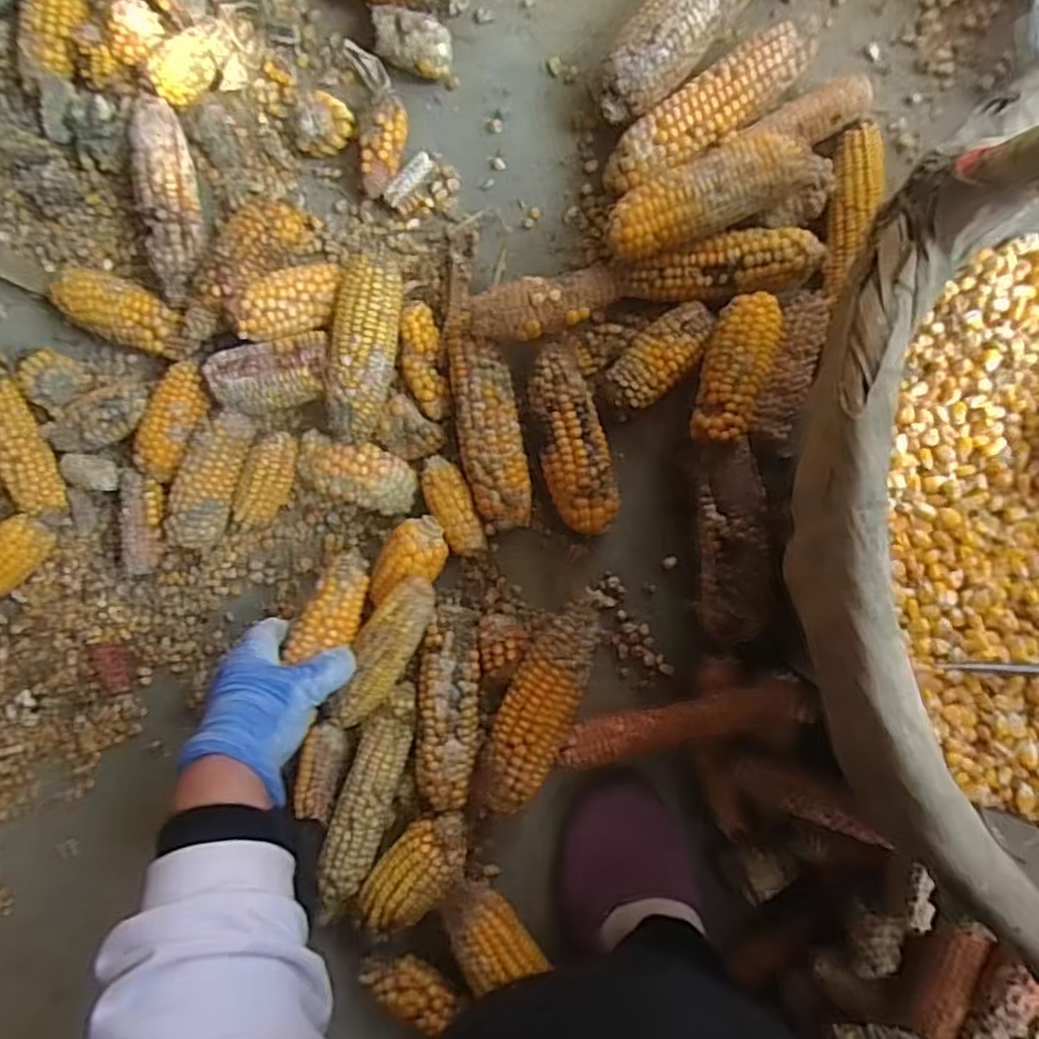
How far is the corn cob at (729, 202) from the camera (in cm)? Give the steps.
Edges: (605, 243), (811, 148)
Physical size ~ 14.6 cm
Size in pixels = sqrt((811 - 605)**2 + (243 - 148)**2) = 227 px
Focal length ~ 720 px
Distance from the camera = focal length * physical size / size in pixels = 720 * 14.6 / 227 = 46.3 cm
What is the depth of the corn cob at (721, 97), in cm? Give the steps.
Edges: (603, 185), (814, 34)
Physical size ~ 17.9 cm
Size in pixels = sqrt((814 - 603)**2 + (185 - 34)**2) = 259 px
Distance from the camera = focal length * physical size / size in pixels = 720 * 17.9 / 259 = 49.8 cm
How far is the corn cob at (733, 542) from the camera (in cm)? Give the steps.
Edges: (730, 444), (737, 646)
Physical size ~ 14.0 cm
Size in pixels = sqrt((737 - 730)**2 + (646 - 444)**2) = 202 px
Distance from the camera = focal length * physical size / size in pixels = 720 * 14.0 / 202 = 49.9 cm
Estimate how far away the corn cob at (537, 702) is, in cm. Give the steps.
Edges: (592, 592), (490, 812)
Physical size ~ 17.2 cm
Size in pixels = sqrt((592 - 490)**2 + (812 - 592)**2) = 242 px
Distance from the camera = focal length * physical size / size in pixels = 720 * 17.2 / 242 = 51.2 cm
